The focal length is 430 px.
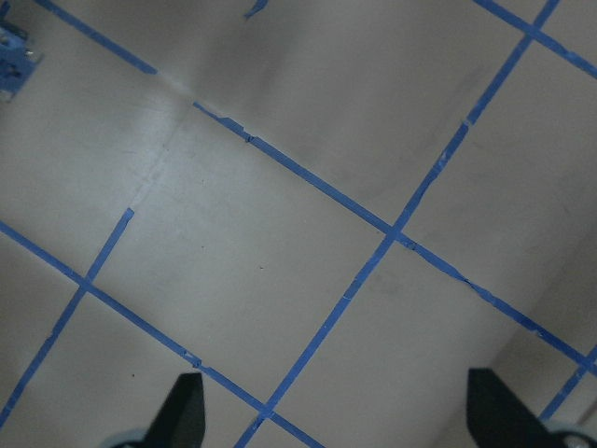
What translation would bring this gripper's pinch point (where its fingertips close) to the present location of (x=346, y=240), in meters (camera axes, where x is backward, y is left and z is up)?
(-0.294, -0.037, 0.041)

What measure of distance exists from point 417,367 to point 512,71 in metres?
0.315

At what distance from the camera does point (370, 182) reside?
1.470 ft

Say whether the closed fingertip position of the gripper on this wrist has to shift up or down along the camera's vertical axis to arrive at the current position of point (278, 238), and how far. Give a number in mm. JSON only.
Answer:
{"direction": "up", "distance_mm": 42}

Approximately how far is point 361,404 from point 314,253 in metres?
0.170

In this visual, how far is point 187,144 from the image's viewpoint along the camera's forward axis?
1.520 feet

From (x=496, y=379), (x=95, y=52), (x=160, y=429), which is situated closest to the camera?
(x=160, y=429)

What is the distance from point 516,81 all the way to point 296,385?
1.267ft

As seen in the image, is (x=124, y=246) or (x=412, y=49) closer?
(x=412, y=49)

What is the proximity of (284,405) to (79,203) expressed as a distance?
0.315 m

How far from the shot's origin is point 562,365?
0.442m

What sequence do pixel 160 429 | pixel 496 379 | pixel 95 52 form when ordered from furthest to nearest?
1. pixel 95 52
2. pixel 496 379
3. pixel 160 429

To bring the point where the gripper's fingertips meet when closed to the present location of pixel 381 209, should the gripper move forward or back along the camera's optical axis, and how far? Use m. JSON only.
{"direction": "forward", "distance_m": 0.289}

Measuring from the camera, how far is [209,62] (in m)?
0.455

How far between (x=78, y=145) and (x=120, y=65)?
0.098 m

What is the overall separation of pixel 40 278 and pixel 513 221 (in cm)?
51.5

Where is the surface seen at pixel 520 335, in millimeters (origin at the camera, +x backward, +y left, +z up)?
(-444, -225, -114)

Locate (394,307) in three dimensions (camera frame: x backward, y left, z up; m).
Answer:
(-0.454, -0.098, -0.087)

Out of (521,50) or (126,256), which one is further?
(126,256)

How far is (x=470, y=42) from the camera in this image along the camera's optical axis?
1.409 ft

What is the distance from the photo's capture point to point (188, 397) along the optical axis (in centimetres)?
12.9

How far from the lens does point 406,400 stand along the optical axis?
46.0cm

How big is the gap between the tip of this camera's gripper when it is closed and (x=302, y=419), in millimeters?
348

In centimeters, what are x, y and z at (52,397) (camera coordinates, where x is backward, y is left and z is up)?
(-49.8, 28.6, -20.0)

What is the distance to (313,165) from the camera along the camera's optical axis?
1.484 ft

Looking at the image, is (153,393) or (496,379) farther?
(153,393)

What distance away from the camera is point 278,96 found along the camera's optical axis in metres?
0.451
